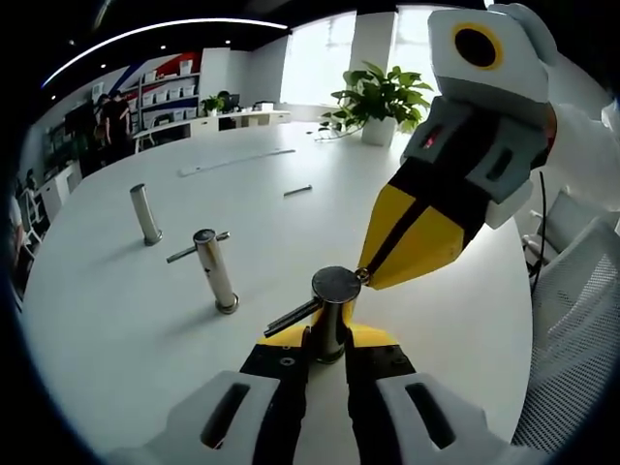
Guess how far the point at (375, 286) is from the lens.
90 millimetres
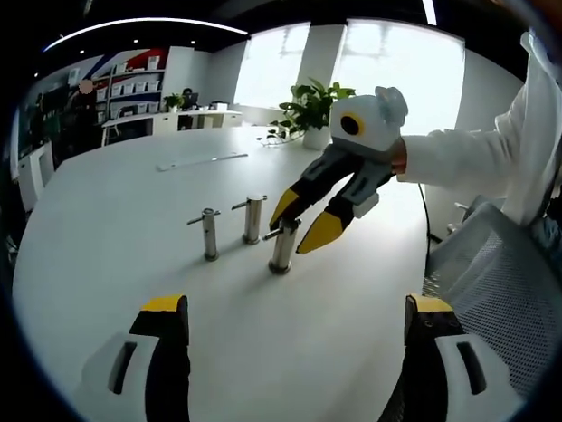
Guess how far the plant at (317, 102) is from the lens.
779 millimetres
